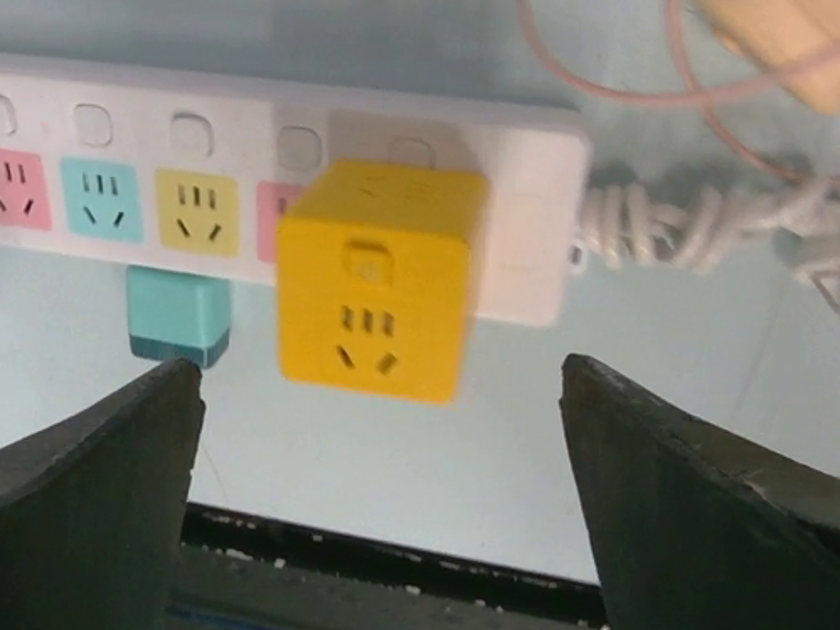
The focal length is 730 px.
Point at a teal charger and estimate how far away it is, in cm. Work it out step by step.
Position in the image: (180, 304)
Edge pixels: (128, 311), (229, 325)
Span in the image = sqrt((229 - 128)^2 + (325 - 311)^2) = 102 px
Physical span: about 4.5 cm
Distance from the camera = focal length * physical span / span in the image = 730 * 4.5 / 102 = 32.2 cm
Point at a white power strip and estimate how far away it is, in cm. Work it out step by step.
Position in the image: (32, 152)
Edge pixels: (196, 272), (218, 76)
Span in the image = sqrt((218 - 196)^2 + (272 - 76)^2) = 197 px
Physical span: about 7.9 cm
Distance from the camera = focal length * physical span / span in the image = 730 * 7.9 / 197 = 29.3 cm
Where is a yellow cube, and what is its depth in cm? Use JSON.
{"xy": [379, 231], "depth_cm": 20.9}
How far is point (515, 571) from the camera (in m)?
0.380
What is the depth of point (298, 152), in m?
0.267
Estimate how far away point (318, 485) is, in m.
0.378
